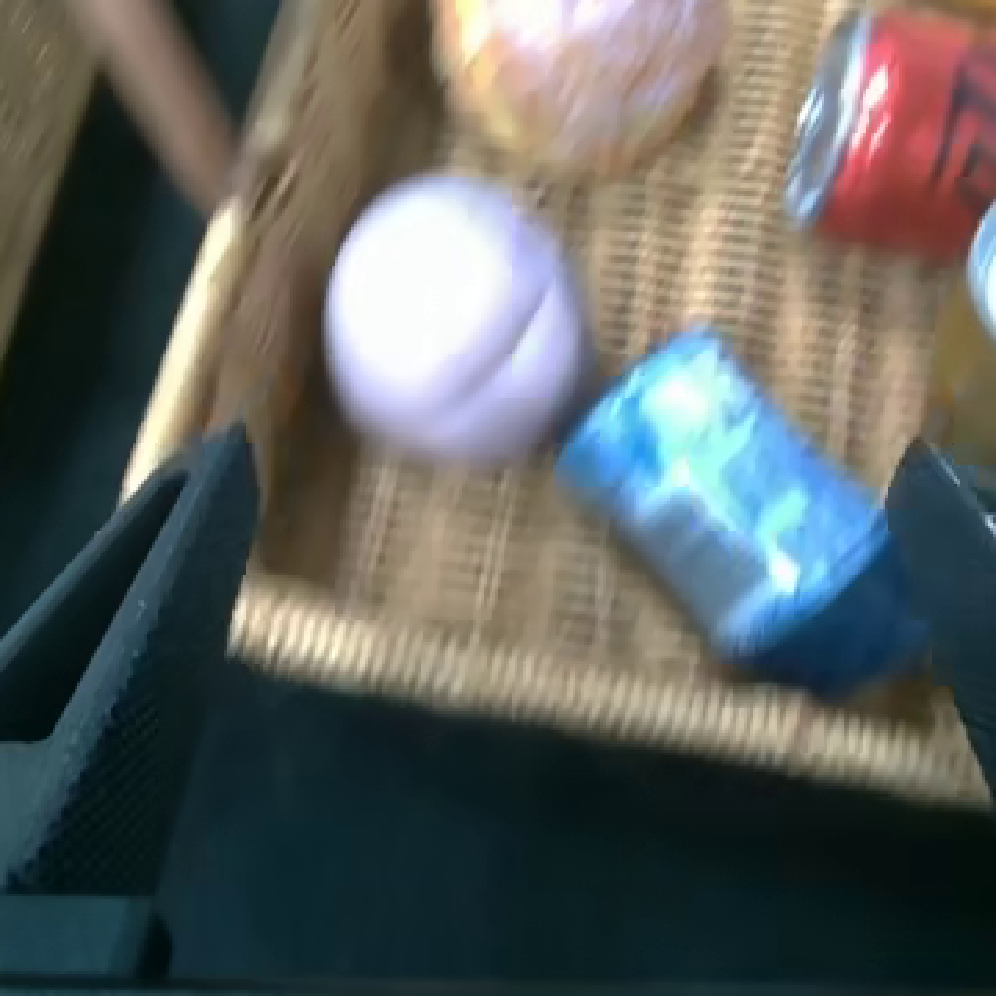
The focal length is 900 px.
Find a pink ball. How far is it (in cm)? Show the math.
Location: (460, 344)
Edge pixels: (459, 178), (459, 460)
Size in the image = 460 - 178 = 282 px
True size ~ 6.5 cm
Distance = focal length * true size / size in the image = 900 * 6.5 / 282 = 20.7 cm
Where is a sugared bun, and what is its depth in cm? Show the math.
Location: (576, 73)
Edge pixels: (446, 87), (701, 87)
Size in the image = 701 - 446 = 255 px
True size ~ 6.8 cm
Distance = focal length * true size / size in the image = 900 * 6.8 / 255 = 24.0 cm
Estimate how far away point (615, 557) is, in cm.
23.6
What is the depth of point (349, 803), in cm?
22.4
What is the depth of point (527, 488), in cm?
24.1
